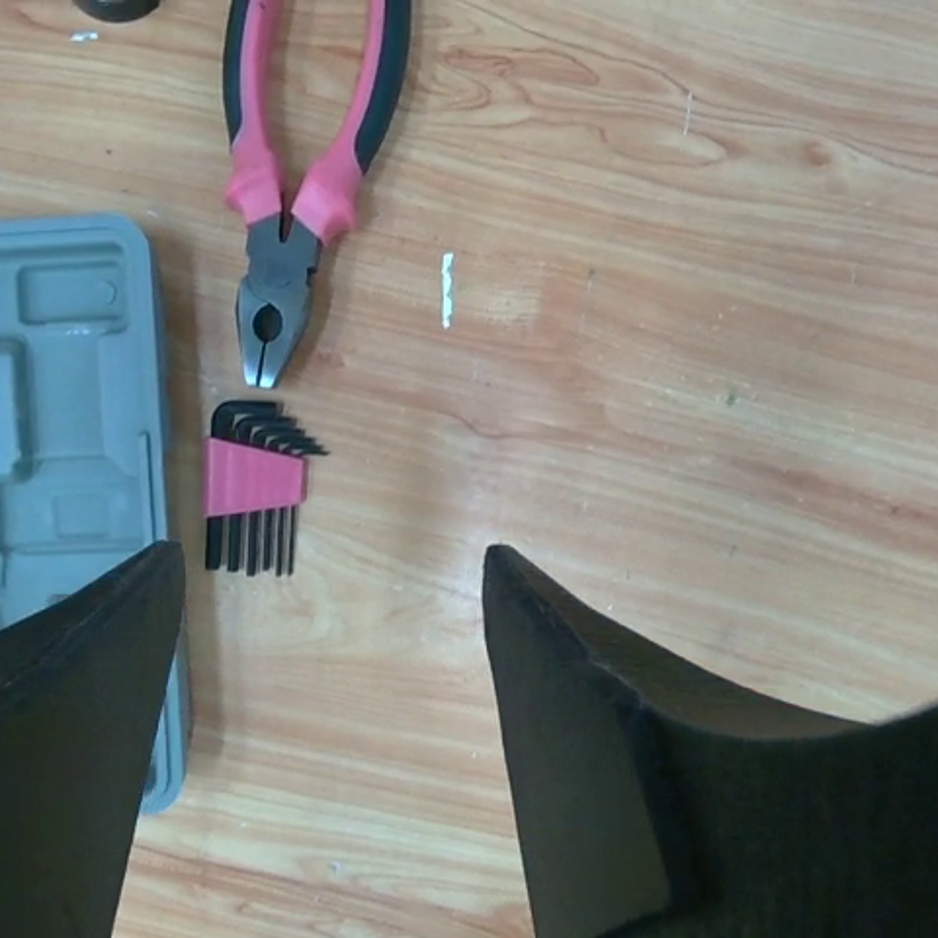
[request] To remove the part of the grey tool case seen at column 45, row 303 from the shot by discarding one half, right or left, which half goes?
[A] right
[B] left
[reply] B
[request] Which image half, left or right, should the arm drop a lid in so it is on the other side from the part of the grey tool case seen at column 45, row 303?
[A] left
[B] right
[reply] B
